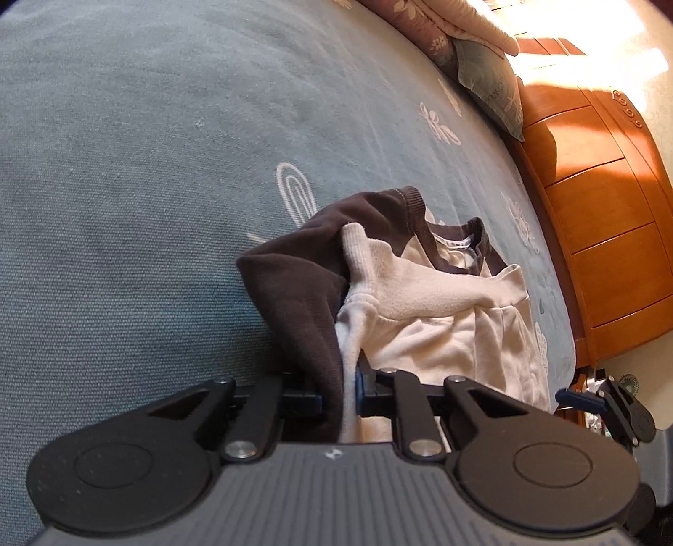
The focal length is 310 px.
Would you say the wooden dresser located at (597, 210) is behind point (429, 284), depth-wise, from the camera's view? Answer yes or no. yes
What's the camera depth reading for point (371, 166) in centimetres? 26.0 centimetres
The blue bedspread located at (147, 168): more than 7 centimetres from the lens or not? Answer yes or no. yes
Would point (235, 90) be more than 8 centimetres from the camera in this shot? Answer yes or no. yes
